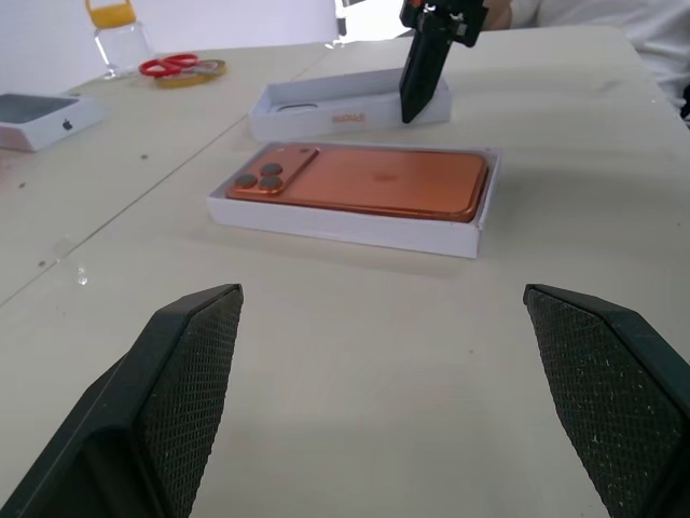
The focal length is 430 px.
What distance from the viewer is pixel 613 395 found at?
2.76 inches

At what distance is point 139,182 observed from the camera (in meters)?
0.35

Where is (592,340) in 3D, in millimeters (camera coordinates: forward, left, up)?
(76, -45, -15)

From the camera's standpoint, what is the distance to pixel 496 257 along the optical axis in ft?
0.71

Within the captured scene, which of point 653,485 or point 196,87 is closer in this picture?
point 653,485

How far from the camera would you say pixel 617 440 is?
6.9 centimetres

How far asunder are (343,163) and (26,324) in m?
0.20

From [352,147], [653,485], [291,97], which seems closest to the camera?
[653,485]

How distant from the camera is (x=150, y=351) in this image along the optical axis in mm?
66

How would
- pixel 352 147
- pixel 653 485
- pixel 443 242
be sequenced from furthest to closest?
pixel 352 147 → pixel 443 242 → pixel 653 485

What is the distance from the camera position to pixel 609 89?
1.266 ft

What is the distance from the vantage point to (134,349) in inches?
2.63

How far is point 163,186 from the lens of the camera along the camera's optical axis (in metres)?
0.34

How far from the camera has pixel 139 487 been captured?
59 millimetres

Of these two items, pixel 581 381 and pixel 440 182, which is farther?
pixel 440 182

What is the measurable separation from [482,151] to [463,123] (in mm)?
97

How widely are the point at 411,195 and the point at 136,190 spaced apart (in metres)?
0.23

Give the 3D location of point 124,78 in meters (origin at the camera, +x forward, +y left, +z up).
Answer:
(0.690, 0.359, 0.297)

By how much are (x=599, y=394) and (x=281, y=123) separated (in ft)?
1.19

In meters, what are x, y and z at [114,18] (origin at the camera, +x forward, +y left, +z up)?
(0.648, 0.353, 0.370)

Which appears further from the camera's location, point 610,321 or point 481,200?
point 481,200

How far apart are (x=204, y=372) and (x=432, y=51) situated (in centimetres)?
31.1
